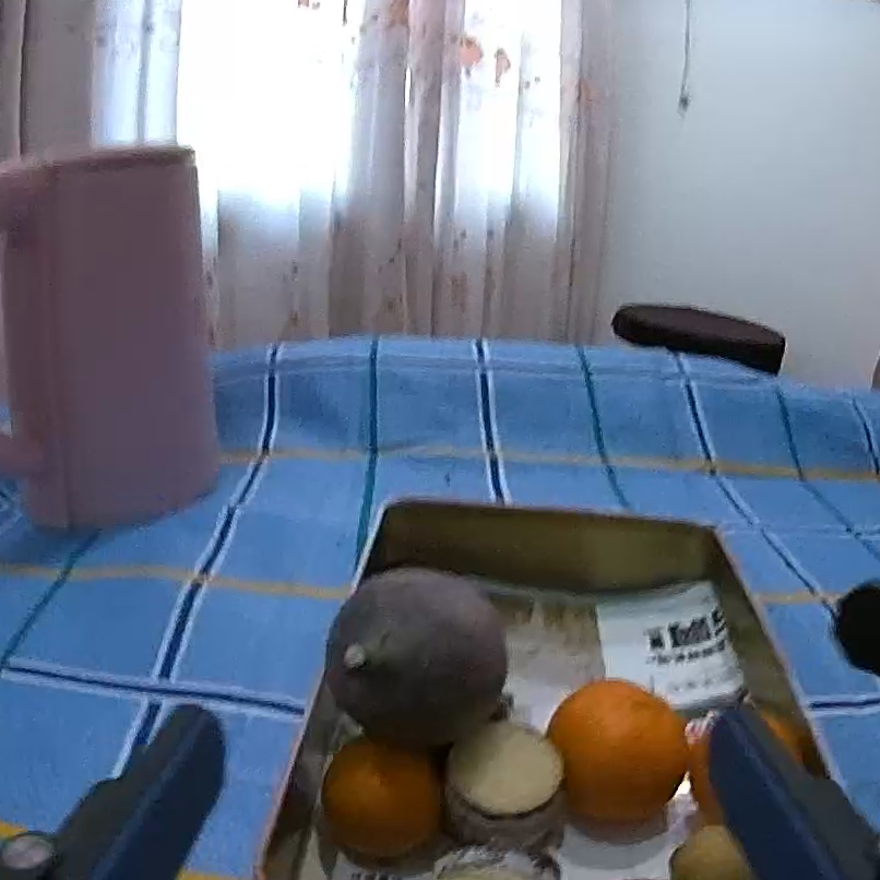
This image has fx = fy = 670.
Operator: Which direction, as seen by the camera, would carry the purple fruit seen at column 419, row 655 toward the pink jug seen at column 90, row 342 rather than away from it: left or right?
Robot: left
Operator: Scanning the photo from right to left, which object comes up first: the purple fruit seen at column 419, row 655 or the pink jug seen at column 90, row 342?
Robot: the purple fruit
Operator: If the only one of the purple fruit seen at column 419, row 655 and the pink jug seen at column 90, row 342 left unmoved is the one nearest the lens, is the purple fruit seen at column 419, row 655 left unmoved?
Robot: yes
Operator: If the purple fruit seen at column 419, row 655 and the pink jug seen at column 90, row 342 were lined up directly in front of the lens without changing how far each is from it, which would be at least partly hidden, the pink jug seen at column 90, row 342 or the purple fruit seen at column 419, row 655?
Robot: the pink jug
